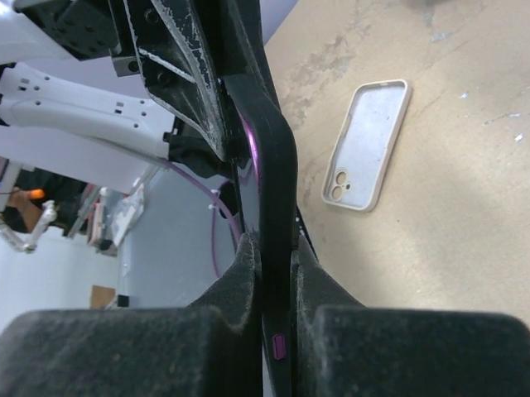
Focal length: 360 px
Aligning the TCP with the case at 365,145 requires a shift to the right.
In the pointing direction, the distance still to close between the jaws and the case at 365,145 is 9 inches.
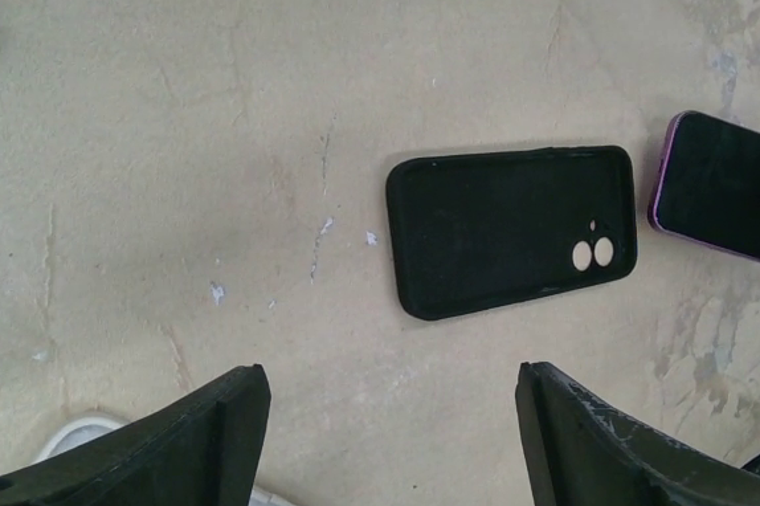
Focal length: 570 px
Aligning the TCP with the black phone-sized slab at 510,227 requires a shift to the right.
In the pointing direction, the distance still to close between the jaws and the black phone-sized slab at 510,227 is 5 inches.
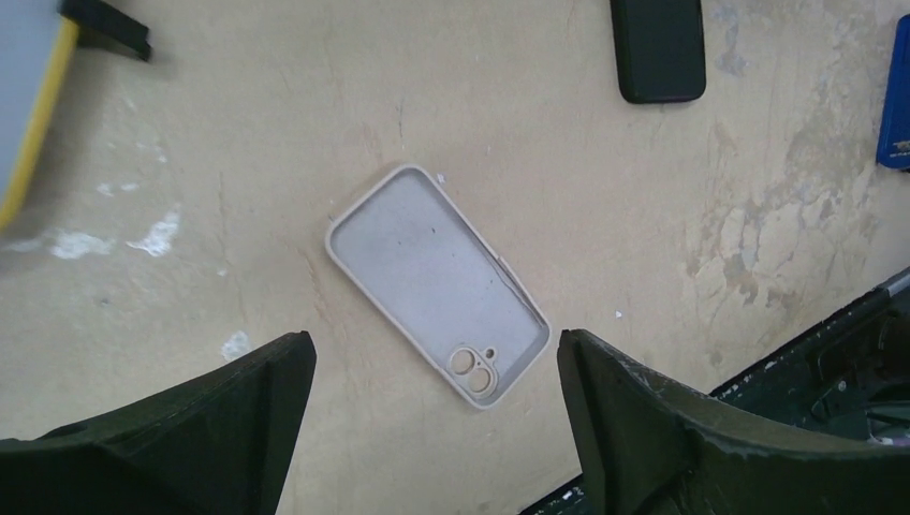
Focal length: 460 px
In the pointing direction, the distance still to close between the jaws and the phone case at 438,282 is 4 inches.
